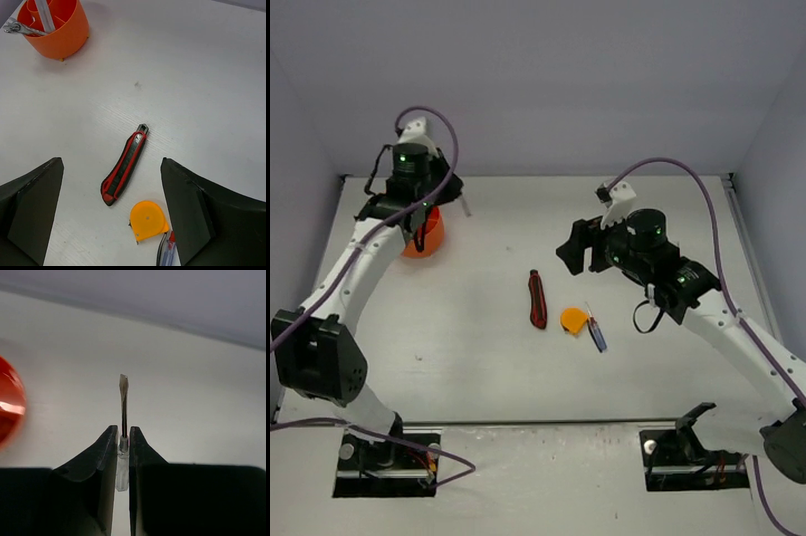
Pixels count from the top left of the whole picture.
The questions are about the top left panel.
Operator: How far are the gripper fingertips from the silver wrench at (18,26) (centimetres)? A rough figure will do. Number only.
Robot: 42
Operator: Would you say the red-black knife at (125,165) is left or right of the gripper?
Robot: right
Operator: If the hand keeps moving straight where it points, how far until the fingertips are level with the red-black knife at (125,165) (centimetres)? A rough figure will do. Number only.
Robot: 13
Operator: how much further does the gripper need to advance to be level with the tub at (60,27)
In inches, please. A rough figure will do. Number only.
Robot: 15
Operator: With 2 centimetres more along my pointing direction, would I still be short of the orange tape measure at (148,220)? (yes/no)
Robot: yes
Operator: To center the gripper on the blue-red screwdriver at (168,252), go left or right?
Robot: right
